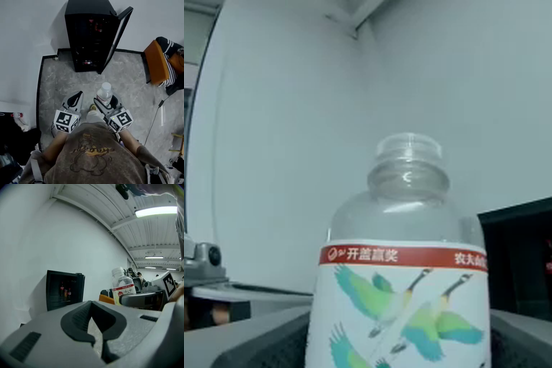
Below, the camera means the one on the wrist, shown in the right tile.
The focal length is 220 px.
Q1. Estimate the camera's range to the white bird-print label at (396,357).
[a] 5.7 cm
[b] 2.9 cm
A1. [a] 5.7 cm

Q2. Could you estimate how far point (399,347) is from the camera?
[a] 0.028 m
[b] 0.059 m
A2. [b] 0.059 m

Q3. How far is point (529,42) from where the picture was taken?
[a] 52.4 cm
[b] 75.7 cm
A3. [b] 75.7 cm

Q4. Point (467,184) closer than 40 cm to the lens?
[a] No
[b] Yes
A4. [a] No

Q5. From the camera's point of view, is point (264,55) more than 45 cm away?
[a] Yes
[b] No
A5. [a] Yes

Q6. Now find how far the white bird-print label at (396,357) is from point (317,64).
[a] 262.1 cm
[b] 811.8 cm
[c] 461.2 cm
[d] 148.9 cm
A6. [d] 148.9 cm

